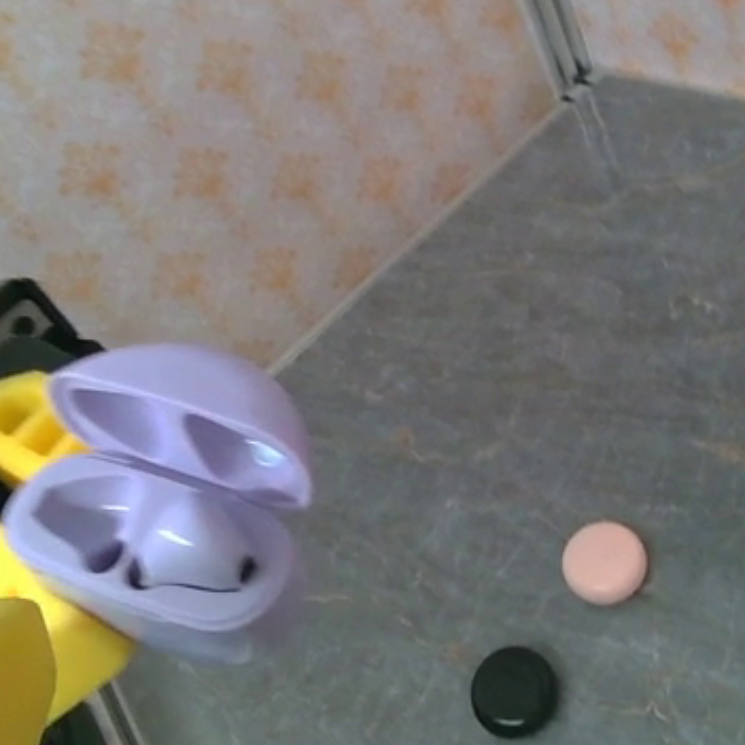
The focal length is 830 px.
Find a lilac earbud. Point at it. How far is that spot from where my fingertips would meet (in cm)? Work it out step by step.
Where the fingertips would meet: at (444, 636), depth ≈ 9.3 cm
Lilac earbud: at (194, 548), depth ≈ 12.1 cm
Ahead = object depth - fingertip depth = 12.1 - 9.3 = 2.8 cm
Right of the fingertips ≈ -3.6 cm
Down from the fingertips ≈ -0.2 cm
Distance = sqrt(ahead^2 + right^2 + down^2) = sqrt(2.8^2 + (-3.6)^2 + (-0.2)^2) = 4.6 cm
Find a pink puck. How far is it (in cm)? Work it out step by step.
Pixel: (605, 563)
Edge pixels: (563, 563), (646, 563)
Size in pixels = 646 - 563 = 83 px
Actual size ≈ 4.8 cm
Distance = focal length * actual size / size in pixels = 830 * 4.8 / 83 = 48.0 cm
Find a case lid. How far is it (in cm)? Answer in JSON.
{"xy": [189, 410], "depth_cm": 12.6}
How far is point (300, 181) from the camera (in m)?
0.80
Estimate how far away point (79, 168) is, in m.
0.68
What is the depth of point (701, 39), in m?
0.77
